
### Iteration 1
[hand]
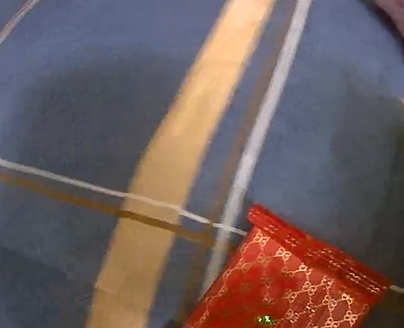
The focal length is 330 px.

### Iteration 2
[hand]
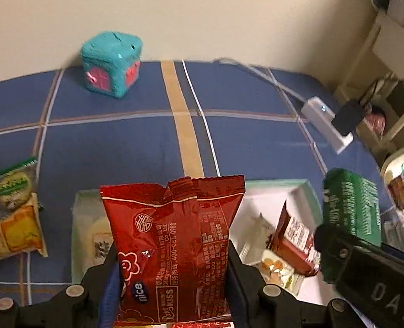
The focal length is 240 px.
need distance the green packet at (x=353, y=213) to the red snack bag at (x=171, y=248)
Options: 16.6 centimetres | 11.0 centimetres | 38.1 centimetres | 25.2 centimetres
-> 11.0 centimetres
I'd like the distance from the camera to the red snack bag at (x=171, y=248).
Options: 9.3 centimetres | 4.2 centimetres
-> 9.3 centimetres
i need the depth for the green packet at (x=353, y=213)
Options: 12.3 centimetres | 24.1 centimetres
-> 12.3 centimetres
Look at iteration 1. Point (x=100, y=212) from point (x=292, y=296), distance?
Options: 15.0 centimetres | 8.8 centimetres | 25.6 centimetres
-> 8.8 centimetres
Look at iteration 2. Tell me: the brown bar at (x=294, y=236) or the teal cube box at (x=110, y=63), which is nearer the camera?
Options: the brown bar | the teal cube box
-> the brown bar
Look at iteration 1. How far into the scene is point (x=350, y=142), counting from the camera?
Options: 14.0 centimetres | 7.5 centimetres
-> 14.0 centimetres
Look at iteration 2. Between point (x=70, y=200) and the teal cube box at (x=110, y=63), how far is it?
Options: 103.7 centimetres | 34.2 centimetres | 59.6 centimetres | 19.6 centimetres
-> 19.6 centimetres
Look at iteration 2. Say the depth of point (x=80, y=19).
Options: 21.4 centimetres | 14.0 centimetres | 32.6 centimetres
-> 32.6 centimetres
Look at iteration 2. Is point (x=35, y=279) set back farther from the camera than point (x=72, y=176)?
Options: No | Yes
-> No
